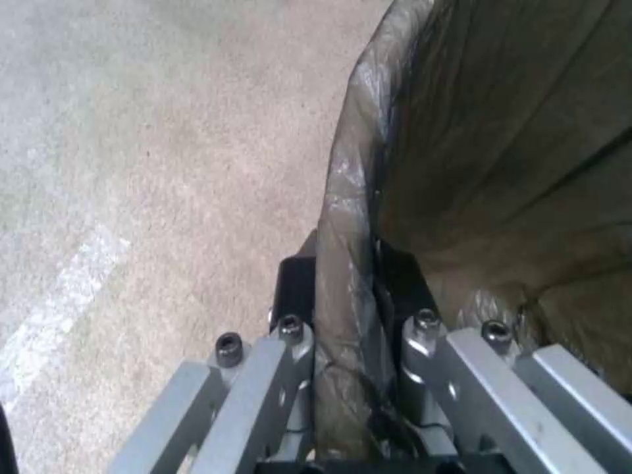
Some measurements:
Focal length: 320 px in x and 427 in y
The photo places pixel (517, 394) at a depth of 71 mm.
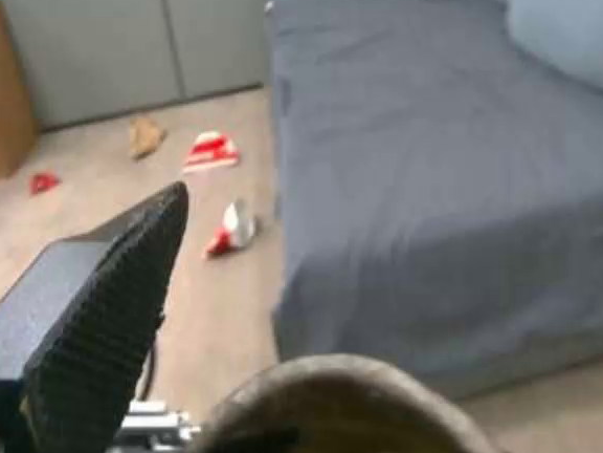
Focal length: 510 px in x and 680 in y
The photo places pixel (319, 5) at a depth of 1574 mm.
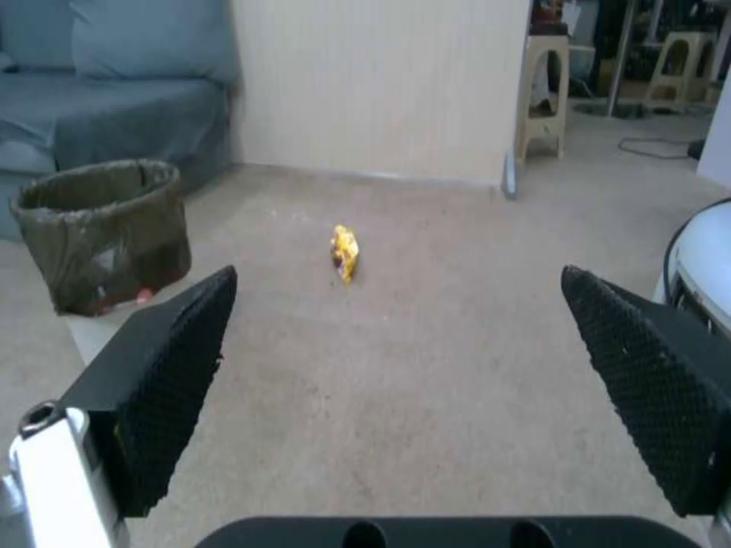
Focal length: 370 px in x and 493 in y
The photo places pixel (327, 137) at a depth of 1660 mm.
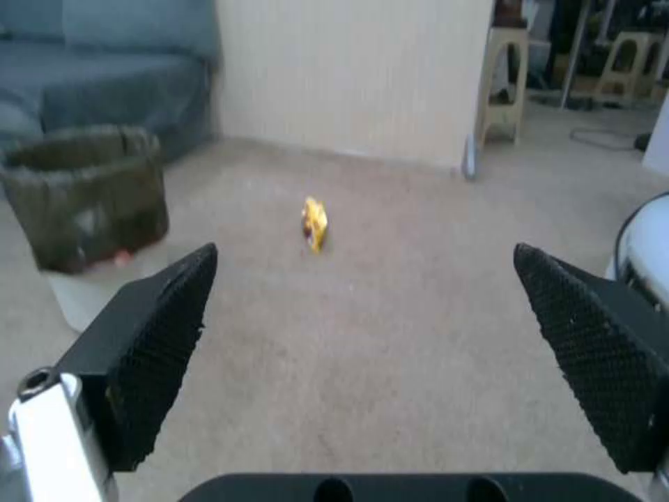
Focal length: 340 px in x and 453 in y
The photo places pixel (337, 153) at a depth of 1615 mm.
